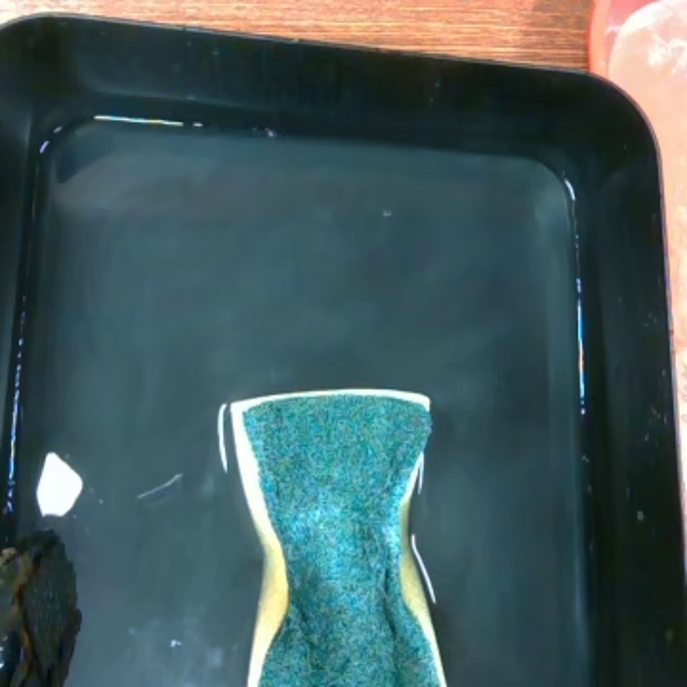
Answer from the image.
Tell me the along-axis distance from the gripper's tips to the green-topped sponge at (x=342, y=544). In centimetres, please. about 4.7cm
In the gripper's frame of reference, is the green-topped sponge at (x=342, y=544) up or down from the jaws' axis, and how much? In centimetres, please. down 4.2cm
